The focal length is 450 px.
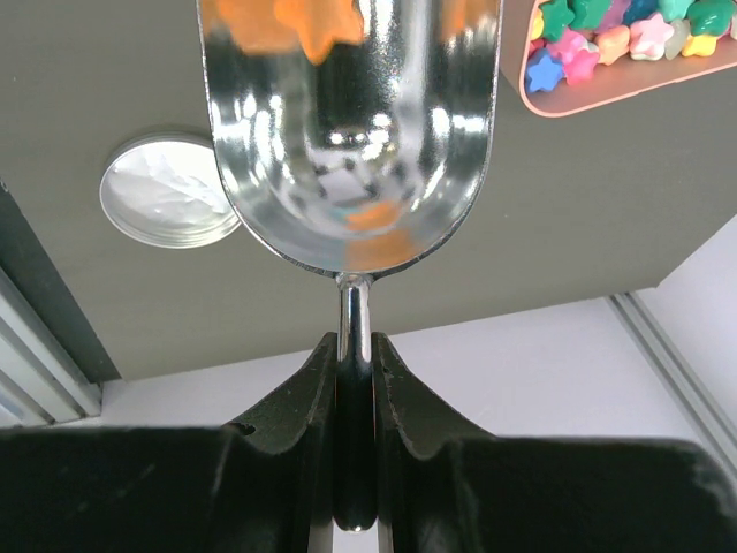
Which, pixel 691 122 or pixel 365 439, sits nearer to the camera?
pixel 365 439

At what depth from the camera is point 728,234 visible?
21.84 inches

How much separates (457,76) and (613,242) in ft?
1.601

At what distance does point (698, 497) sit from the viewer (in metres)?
0.032

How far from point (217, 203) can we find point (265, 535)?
27.8cm

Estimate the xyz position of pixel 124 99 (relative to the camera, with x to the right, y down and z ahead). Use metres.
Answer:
(-0.126, -0.093, 0.231)

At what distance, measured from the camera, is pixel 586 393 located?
1.963ft

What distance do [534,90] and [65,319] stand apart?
0.393m

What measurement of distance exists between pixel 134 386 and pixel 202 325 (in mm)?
165

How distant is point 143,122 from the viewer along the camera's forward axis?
0.799 ft

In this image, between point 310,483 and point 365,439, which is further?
point 365,439

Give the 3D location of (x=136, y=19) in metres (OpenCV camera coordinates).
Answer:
(-0.106, -0.119, 0.204)

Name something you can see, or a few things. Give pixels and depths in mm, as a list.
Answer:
- metal scoop (351, 128): 95 mm

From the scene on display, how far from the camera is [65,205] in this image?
0.888 feet

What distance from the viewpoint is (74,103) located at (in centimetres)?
22.5

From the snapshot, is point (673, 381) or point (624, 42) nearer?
point (624, 42)

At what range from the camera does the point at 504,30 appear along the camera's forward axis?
23.8 cm

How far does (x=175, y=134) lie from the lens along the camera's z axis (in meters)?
0.254
